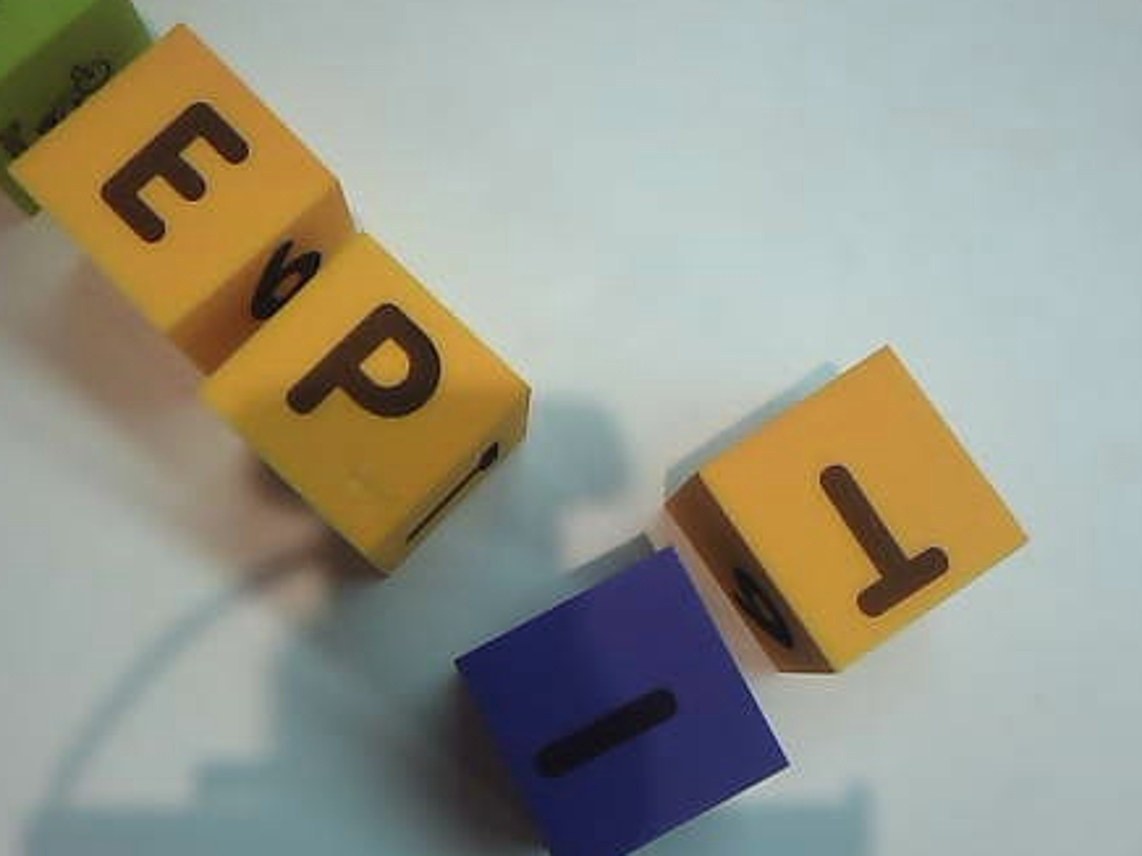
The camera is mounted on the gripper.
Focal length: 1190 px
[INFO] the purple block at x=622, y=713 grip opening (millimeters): 49
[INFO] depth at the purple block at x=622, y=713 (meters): 0.240
